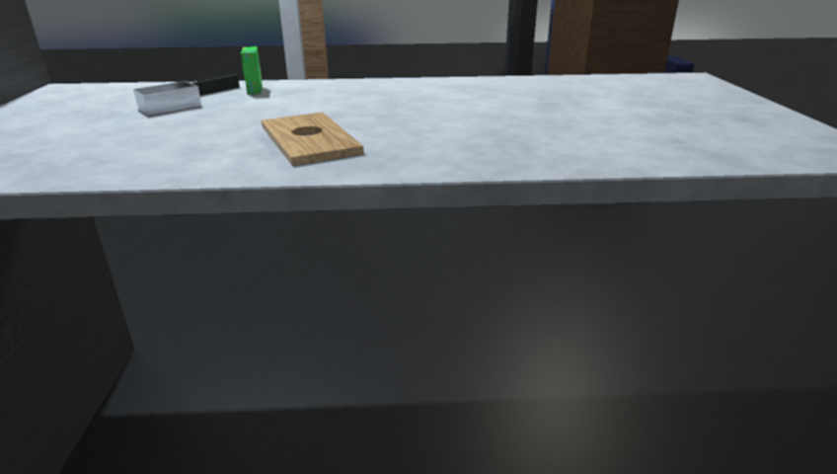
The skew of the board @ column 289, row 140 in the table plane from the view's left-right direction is 64°.
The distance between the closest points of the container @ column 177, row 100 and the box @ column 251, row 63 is 3.3 in.
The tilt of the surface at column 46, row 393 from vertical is 0°.
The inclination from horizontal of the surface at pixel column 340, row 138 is 0°.
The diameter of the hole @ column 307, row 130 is 1.6 in.
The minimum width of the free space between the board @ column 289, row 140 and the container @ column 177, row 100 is 6.5 in.
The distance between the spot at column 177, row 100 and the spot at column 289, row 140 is 10.7 in.
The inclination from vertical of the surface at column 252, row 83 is 0°.
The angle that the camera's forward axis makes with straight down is 62°.
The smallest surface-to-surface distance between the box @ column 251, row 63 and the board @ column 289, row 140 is 7.3 in.
